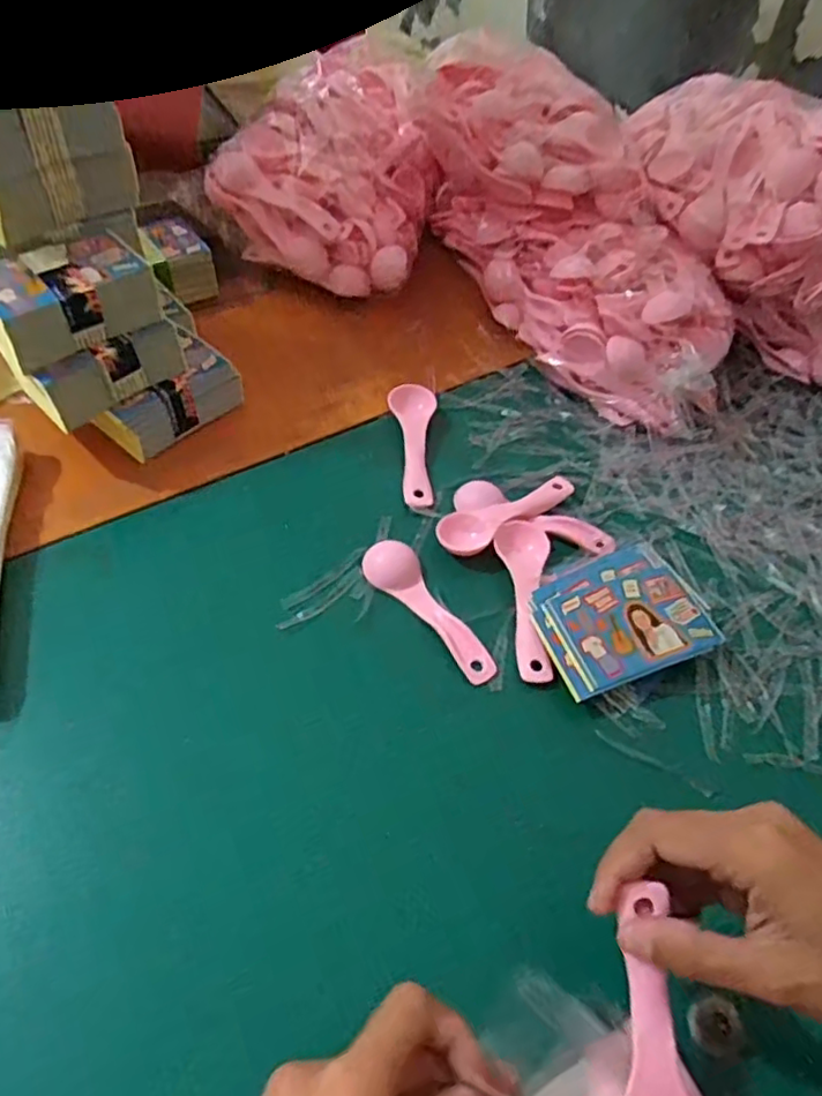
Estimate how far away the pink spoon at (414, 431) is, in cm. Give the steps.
Edges: (412, 384), (412, 509)
Actual size across the view ≈ 9.2 cm
Apparent size = 509 - 384 = 125 px
Focal length ≈ 700 px
Distance = focal length × actual size / apparent size = 700 × 9.2 / 125 = 51.5 cm
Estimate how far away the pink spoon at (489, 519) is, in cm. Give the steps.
Edges: (437, 538), (574, 491)
Actual size across the view ≈ 9.9 cm
Apparent size = √((574 - 437)² + (538 - 491)²) = 145 px
Distance = focal length × actual size / apparent size = 700 × 9.9 / 145 = 47.8 cm
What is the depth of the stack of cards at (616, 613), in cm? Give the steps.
Edges: (545, 650), (695, 591)
Actual size across the view ≈ 10.0 cm
Apparent size = √((695 - 545)² + (650 - 591)²) = 161 px
Distance = focal length × actual size / apparent size = 700 × 10.0 / 161 = 43.5 cm
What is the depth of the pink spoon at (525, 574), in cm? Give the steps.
Edges: (521, 521), (525, 682)
Actual size across the view ≈ 10.3 cm
Apparent size = √((525 - 521)² + (682 - 521)²) = 161 px
Distance = focal length × actual size / apparent size = 700 × 10.3 / 161 = 44.8 cm
